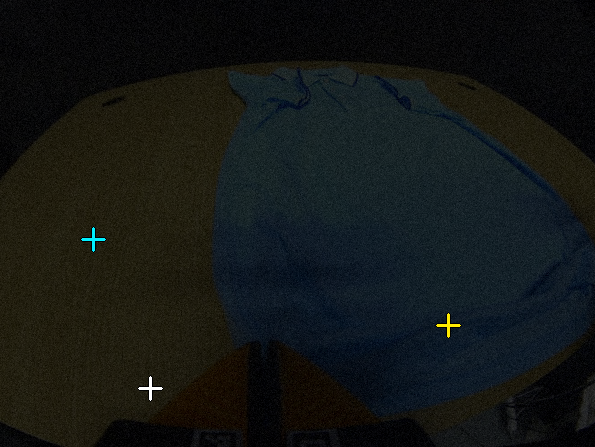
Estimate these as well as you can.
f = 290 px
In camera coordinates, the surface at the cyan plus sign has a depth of 0.205 metres.
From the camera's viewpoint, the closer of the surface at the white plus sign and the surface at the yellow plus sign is the surface at the white plus sign.
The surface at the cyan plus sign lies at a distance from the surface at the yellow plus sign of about 0.282 metres.
